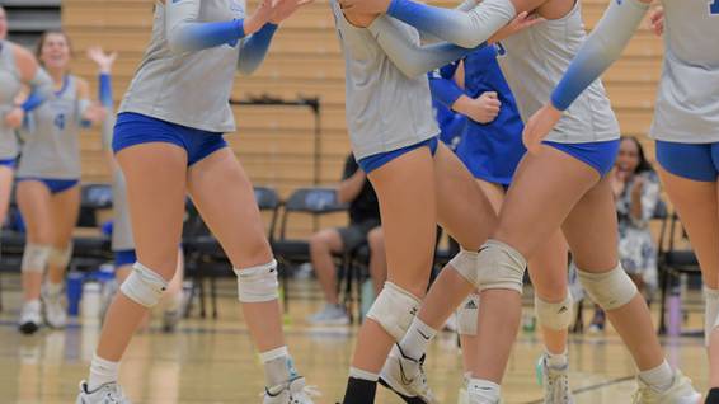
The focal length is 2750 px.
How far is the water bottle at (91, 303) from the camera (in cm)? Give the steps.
Edge pixels: (93, 281), (89, 325)
Physical size ≈ 29.6 cm
Size in pixels = √((93 - 89)² + (325 - 281)²) = 44 px
Depth = focal length × physical size / size in pixels = 2750 × 29.6 / 44 = 1850.0 cm
